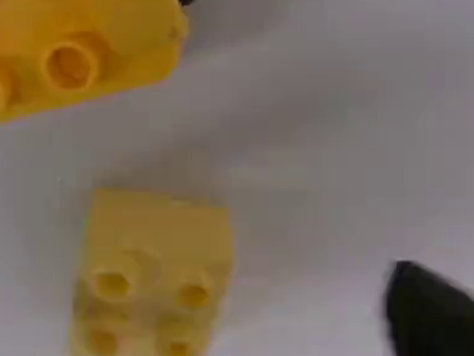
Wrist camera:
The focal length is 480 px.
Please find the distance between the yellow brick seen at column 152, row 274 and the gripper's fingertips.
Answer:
Close to 6 mm.
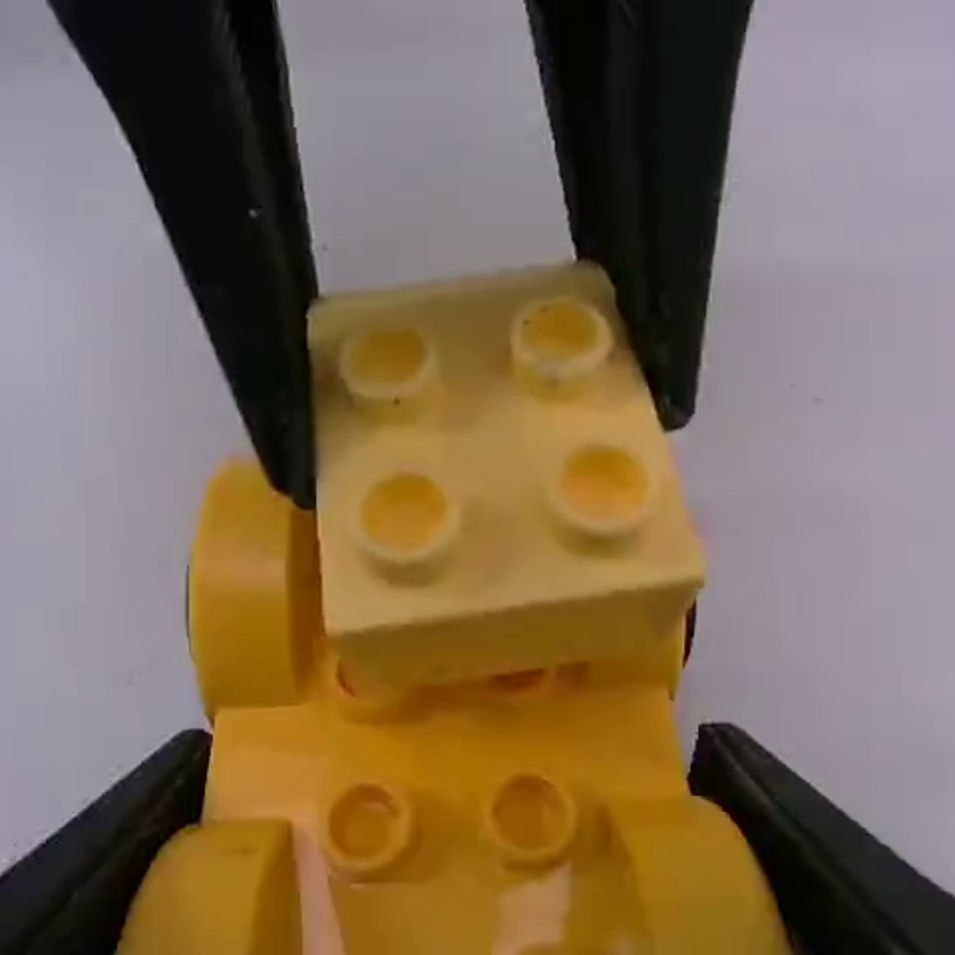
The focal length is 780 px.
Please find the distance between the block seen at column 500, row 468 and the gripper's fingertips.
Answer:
Close to 44 mm.
